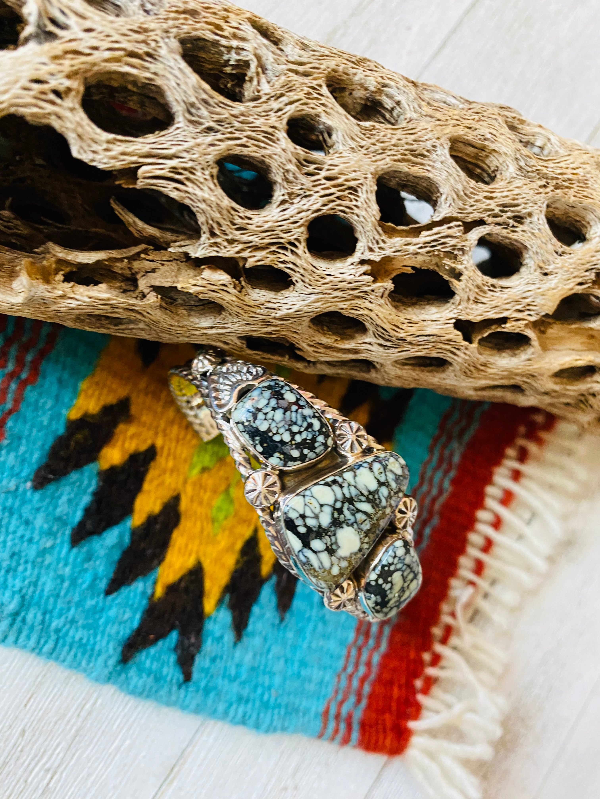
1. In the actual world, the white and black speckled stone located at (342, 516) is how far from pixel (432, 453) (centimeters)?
6.0
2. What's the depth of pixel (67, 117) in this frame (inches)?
5.0
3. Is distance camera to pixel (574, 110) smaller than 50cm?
yes
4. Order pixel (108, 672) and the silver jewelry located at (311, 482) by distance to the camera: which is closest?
silver jewelry located at (311, 482)
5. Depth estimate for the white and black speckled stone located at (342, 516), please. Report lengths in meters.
0.149
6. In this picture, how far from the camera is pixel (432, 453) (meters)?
0.202
